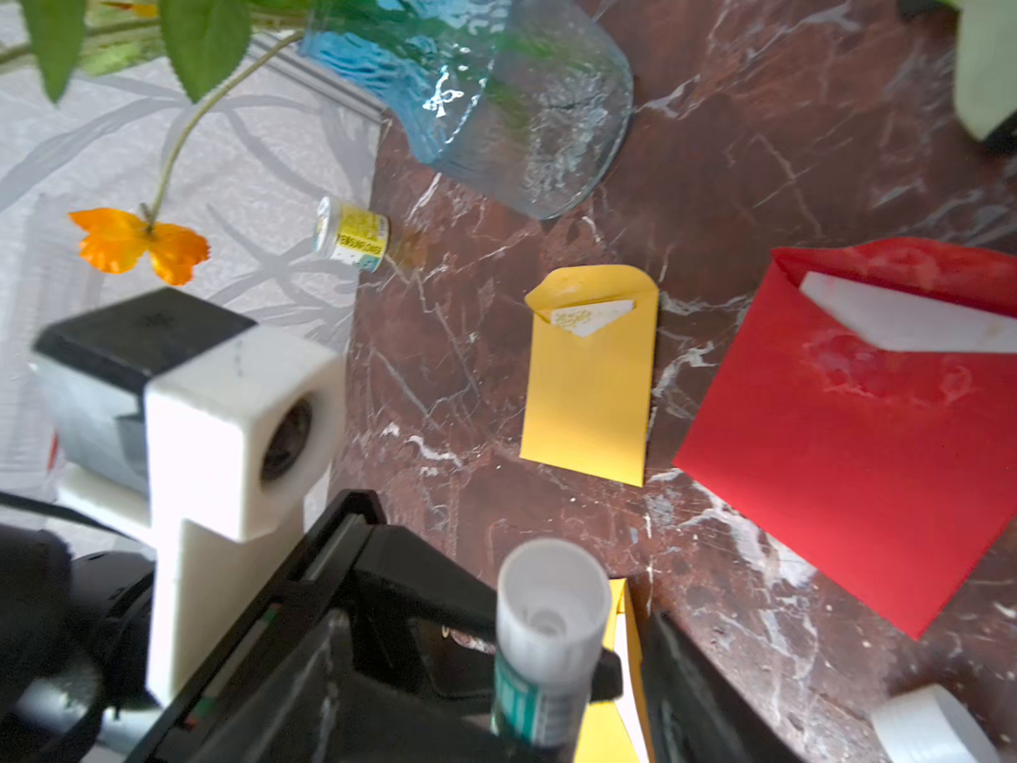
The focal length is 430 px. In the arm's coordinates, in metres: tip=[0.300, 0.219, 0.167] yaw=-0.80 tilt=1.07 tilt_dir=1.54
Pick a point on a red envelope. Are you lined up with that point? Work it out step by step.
Red envelope: pixel (882, 456)
Going straight down, the gripper lands at: (495, 629)
Error right in the picture ≈ 0.042 m
Error up in the picture ≈ 0.042 m
Picture right, in the arm's axes = (cos(yaw), sin(yaw)) = (cos(-0.80), sin(-0.80)) = (0.697, -0.717)
Picture up, in the arm's axes = (-sin(yaw), cos(yaw)) = (0.717, 0.697)
Move = error right × picture right + error up × picture up = 0.042 × (0.697, -0.717) + 0.042 × (0.717, 0.697) = (0.059, -0.001) m
New position = tip + move = (0.300, 0.219) + (0.059, -0.001) = (0.359, 0.218) m
Distance to move = √(0.059² + (-0.001)²) = 0.059 m
Lined up (within 0.02 m)? 0.059 ≥ 0.02, so no
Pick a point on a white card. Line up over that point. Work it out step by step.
White card: pixel (899, 322)
Going straight down, the gripper lands at: (495, 629)
Error right in the picture ≈ 0.054 m
Error up in the picture ≈ 0.090 m
Picture right, in the arm's axes = (cos(yaw), sin(yaw)) = (cos(-0.80), sin(-0.80)) = (0.697, -0.717)
Picture up, in the arm's axes = (-sin(yaw), cos(yaw)) = (0.717, 0.697)
Move = error right × picture right + error up × picture up = 0.054 × (0.697, -0.717) + 0.090 × (0.717, 0.697) = (0.102, 0.024) m
New position = tip + move = (0.300, 0.219) + (0.102, 0.024) = (0.402, 0.243) m
Distance to move = √(0.102² + 0.024²) = 0.105 m
Lined up to begin with (within 0.02 m)? 0.105 ≥ 0.02, so no
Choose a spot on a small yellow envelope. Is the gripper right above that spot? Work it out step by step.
Small yellow envelope: pixel (615, 732)
Going straight down, the gripper lands at: (495, 629)
Error right in the picture ≈ -0.094 m (measured in the arm's xy plane; from this camera angle, the point appears right of the landing spot)
Error up in the picture ≈ -0.097 m
Picture right, in the arm's axes = (cos(yaw), sin(yaw)) = (cos(-0.80), sin(-0.80)) = (0.697, -0.717)
Picture up, in the arm's axes = (-sin(yaw), cos(yaw)) = (0.717, 0.697)
Move = error right × picture right + error up × picture up = -0.094 × (0.697, -0.717) + (-0.097) × (0.717, 0.697) = (-0.135, 0.000) m
New position = tip + move = (0.300, 0.219) + (-0.135, 0.000) = (0.165, 0.219) m
Distance to move = √((-0.135)² + 0.000²) = 0.135 m
Lined up (within 0.02 m)? 0.135 ≥ 0.02, so no
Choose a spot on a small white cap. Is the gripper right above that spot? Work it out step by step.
Small white cap: pixel (924, 724)
Going straight down, the gripper lands at: (495, 629)
Error right in the picture ≈ 0.043 m
Error up in the picture ≈ -0.040 m
Picture right, in the arm's axes = (cos(yaw), sin(yaw)) = (cos(-0.80), sin(-0.80)) = (0.697, -0.717)
Picture up, in the arm's axes = (-sin(yaw), cos(yaw)) = (0.717, 0.697)
Move = error right × picture right + error up × picture up = 0.043 × (0.697, -0.717) + (-0.040) × (0.717, 0.697) = (0.001, -0.059) m
New position = tip + move = (0.300, 0.219) + (0.001, -0.059) = (0.301, 0.160) m
Distance to move = √(0.001² + (-0.059)²) = 0.059 m
Lined up (within 0.02 m)? 0.059 ≥ 0.02, so no
